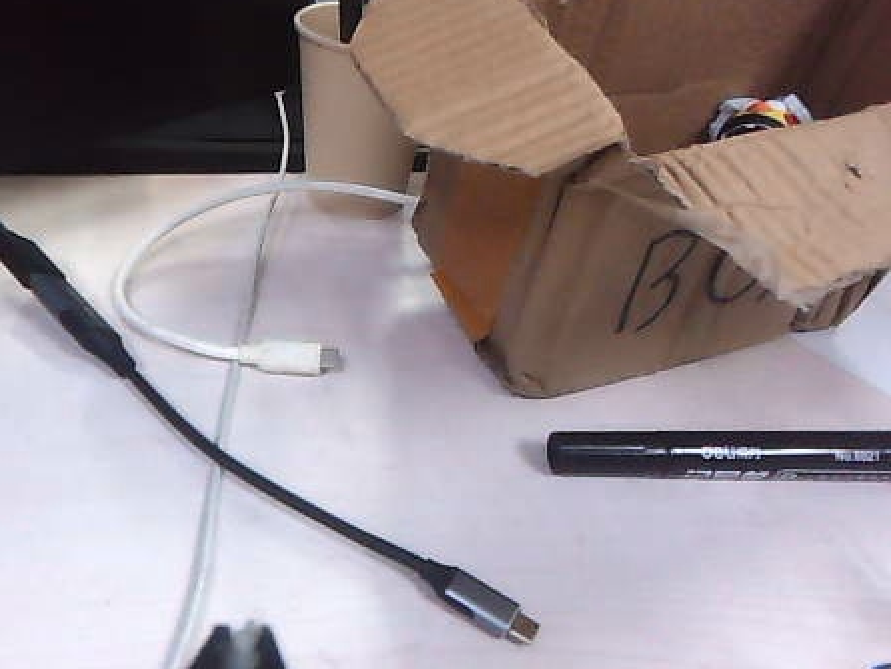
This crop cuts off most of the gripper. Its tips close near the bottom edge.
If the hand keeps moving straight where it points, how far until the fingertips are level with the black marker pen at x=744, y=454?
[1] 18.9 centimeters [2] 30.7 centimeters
[1]
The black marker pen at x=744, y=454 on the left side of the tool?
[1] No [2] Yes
[1]
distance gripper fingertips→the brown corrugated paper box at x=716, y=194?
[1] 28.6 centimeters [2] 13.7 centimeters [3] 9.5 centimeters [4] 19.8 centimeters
[4]
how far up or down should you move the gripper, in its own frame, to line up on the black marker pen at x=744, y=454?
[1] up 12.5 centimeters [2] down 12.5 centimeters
[2]
